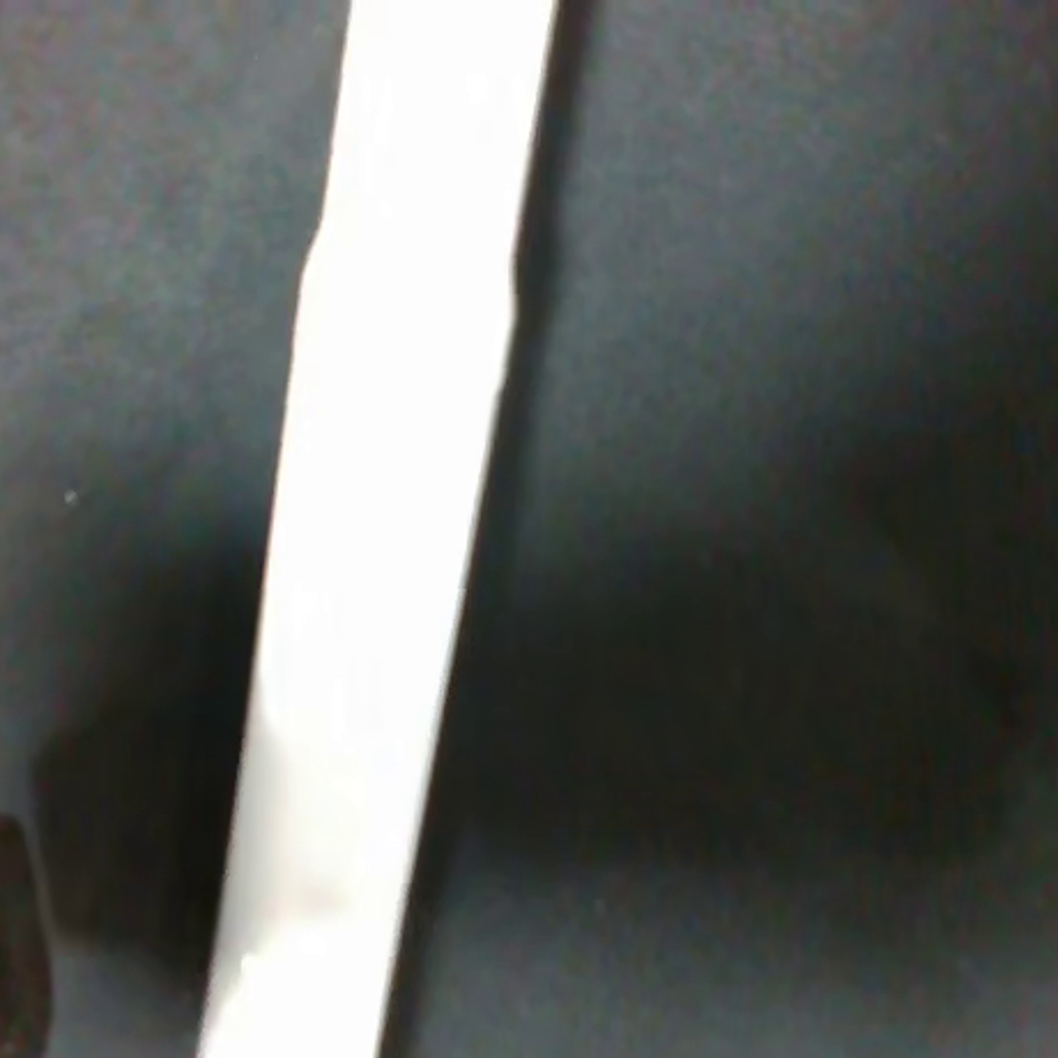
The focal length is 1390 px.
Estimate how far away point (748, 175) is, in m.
0.11
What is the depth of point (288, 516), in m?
0.11
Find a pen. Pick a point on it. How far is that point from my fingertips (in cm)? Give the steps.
Where the fingertips would meet: at (591, 899), depth ~ 12.4 cm
Pen: at (392, 530), depth ~ 11.2 cm
Ahead = object depth - fingertip depth = 11.2 - 12.4 = -1.2 cm
Right of the fingertips ~ -1.6 cm
Down from the fingertips ~ -3.2 cm
Distance = sqrt(ahead**2 + right**2 + down**2) = sqrt((-1.2)**2 + (-1.6)**2 + (-3.2)**2) = 3.8 cm
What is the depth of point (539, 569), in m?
0.12
